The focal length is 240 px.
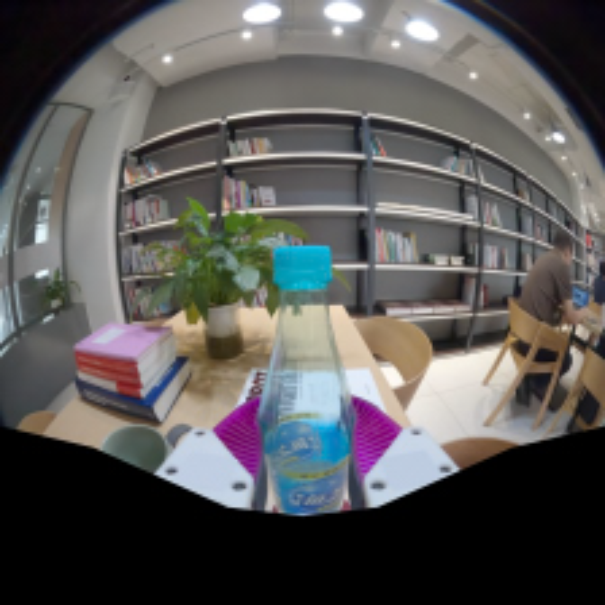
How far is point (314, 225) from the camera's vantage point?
6.065 ft

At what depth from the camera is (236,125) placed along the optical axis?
1.474m

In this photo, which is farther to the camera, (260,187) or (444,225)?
(444,225)

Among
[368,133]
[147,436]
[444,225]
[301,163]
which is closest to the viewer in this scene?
[147,436]

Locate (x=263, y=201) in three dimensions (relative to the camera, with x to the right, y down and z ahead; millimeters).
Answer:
(-306, -766, 1669)

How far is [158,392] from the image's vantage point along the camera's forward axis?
1.019 feet

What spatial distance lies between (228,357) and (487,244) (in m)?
2.522

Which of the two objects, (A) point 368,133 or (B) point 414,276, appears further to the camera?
(B) point 414,276

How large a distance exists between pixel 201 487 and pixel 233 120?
2.040 meters

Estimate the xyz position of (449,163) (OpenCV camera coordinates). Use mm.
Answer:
(1292, -1223, 1500)

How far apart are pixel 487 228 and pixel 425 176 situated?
0.731 m

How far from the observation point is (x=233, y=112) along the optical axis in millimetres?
1544

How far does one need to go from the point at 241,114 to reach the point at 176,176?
0.733 m

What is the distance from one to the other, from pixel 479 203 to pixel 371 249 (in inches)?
44.40

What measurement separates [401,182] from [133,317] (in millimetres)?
2744

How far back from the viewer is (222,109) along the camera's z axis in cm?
152.9

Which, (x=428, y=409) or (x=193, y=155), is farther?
(x=193, y=155)

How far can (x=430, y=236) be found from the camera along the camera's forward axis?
6.031 feet

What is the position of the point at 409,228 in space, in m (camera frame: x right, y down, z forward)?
(0.909, -0.633, 1.822)

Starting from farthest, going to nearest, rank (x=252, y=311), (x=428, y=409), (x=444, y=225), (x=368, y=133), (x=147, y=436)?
(x=444, y=225)
(x=368, y=133)
(x=428, y=409)
(x=252, y=311)
(x=147, y=436)

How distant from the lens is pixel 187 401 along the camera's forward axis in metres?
0.366

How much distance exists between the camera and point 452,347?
1.897 meters

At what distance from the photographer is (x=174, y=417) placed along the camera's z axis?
319 mm
